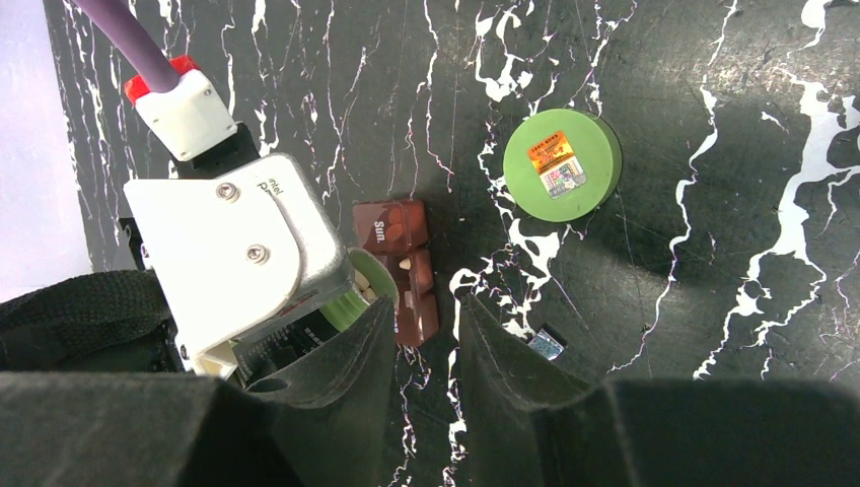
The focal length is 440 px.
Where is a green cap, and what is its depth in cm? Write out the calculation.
Location: (563, 152)
Edge pixels: (506, 182), (619, 145)
Apparent span = sqrt((619 - 506)^2 + (182 - 145)^2) = 119 px
Real span ≈ 5.0 cm
Distance = focal length * real span / apparent span = 440 * 5.0 / 119 = 18.5 cm
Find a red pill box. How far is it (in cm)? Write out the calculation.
Location: (389, 220)
Edge pixels: (355, 230), (426, 225)
Apparent span = sqrt((426 - 355)^2 + (230 - 225)^2) = 71 px
Real span ≈ 4.3 cm
Distance = focal length * real span / apparent span = 440 * 4.3 / 71 = 26.6 cm
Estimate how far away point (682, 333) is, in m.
0.196
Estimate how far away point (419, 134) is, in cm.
24.9
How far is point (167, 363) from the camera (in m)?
0.152
